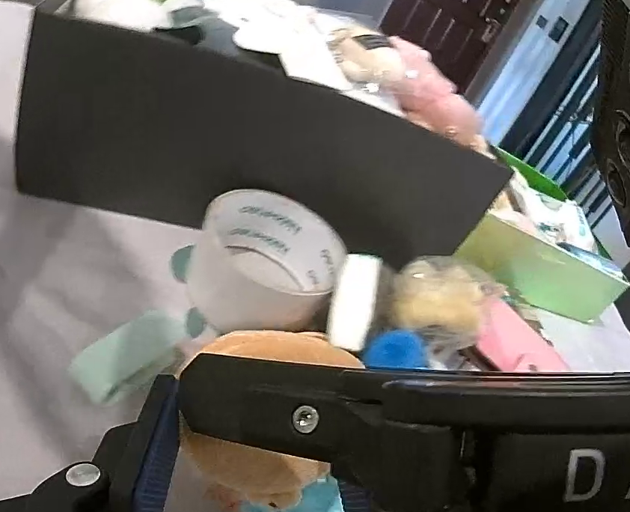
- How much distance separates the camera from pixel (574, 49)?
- Estimated at 269.7 cm.
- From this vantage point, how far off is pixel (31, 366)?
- Looks like 16.5 cm.
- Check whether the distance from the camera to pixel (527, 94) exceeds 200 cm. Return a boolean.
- True
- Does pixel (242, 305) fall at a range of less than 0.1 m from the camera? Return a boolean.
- False
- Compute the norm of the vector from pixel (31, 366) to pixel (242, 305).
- Roughly 10.4 cm in a straight line.
